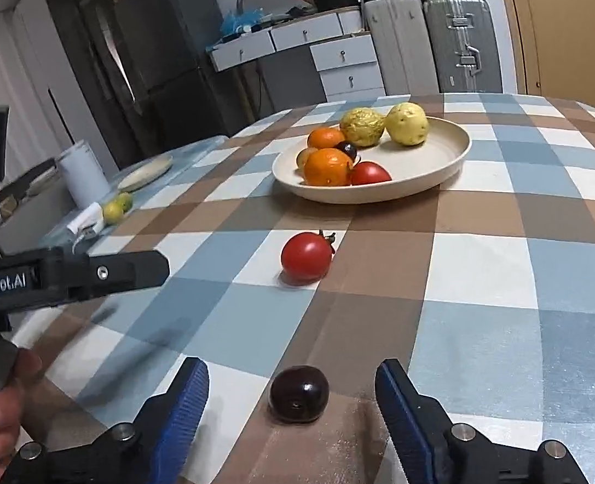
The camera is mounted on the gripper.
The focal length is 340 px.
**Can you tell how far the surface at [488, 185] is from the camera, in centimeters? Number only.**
25.3

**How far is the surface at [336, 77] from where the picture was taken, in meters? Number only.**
1.748

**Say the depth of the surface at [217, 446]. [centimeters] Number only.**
13.3

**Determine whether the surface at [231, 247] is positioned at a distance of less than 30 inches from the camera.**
yes

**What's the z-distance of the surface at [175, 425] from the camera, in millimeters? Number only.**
79

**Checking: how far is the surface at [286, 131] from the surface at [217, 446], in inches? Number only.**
20.3

